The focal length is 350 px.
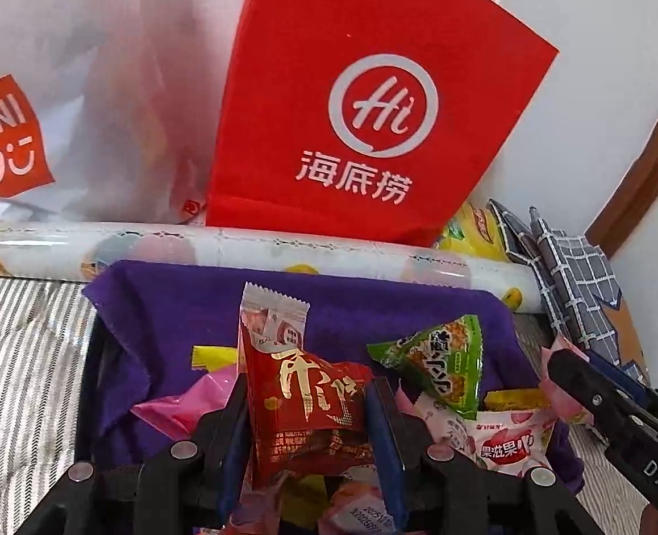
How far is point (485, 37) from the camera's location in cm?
19.7

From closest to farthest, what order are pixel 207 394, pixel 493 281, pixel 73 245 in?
1. pixel 207 394
2. pixel 73 245
3. pixel 493 281

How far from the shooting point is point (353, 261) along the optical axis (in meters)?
0.268

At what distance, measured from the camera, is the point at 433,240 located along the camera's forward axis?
13.56 inches

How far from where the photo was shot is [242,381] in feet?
0.338

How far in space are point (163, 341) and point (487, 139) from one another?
0.295 metres

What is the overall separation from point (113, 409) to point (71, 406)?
40mm

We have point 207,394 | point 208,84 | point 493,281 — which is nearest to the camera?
point 207,394

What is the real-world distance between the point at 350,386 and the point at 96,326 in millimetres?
148

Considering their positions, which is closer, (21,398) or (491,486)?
(491,486)

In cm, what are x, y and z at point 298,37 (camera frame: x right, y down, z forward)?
(-1.8, -15.2, 19.3)

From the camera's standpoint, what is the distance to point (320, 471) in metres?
0.106

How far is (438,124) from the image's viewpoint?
0.252 m

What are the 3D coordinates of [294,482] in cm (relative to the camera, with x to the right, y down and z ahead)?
(-1.5, 9.9, 13.9)

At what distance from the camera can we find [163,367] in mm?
191

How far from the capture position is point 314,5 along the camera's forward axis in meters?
0.177

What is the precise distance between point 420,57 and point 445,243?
20.5 centimetres

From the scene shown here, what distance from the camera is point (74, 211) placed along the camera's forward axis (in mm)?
200

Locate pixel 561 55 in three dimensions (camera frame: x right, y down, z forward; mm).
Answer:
(296, -276, 310)

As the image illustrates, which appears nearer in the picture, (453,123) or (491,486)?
(491,486)

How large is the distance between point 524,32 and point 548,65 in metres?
0.037

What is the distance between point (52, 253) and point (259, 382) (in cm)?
19.0

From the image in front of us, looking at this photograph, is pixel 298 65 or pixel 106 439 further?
pixel 298 65
